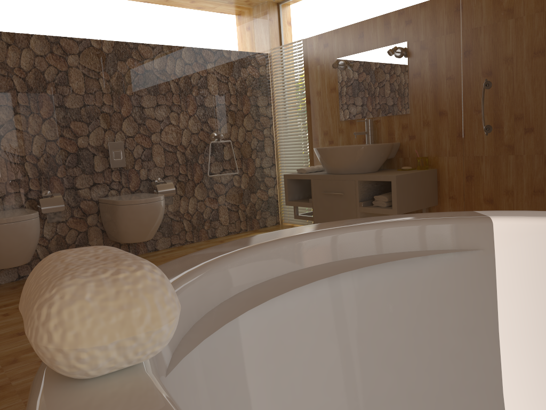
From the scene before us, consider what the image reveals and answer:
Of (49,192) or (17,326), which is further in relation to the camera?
(49,192)

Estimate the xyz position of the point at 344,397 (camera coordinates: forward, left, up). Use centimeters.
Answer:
(78, -12, -32)

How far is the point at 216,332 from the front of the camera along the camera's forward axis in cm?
60

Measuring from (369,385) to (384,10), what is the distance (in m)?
3.57

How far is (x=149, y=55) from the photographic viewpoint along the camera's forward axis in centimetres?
385

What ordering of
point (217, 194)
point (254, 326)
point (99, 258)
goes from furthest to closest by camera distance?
point (217, 194), point (254, 326), point (99, 258)

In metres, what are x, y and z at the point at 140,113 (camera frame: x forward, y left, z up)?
(3.83, 1.07, 0.74)

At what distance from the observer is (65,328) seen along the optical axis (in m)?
0.30

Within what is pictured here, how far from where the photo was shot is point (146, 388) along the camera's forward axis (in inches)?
12.1

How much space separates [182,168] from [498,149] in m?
2.56

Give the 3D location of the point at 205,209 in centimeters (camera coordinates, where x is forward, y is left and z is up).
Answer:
(428, 61, -4)

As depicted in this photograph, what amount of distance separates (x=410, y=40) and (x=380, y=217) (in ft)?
9.72

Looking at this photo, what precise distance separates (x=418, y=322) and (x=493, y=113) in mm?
1934

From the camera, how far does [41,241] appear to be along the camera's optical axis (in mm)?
3414

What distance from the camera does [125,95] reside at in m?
3.74

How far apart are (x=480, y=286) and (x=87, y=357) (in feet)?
2.30

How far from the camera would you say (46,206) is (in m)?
3.28

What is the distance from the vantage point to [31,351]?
2103 millimetres

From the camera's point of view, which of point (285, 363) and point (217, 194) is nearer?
point (285, 363)

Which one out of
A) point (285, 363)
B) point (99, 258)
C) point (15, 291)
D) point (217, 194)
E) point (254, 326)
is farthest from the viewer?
point (217, 194)

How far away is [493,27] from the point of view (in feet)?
7.76

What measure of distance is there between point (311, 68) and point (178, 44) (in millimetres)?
1186

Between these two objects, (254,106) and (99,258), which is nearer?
(99,258)
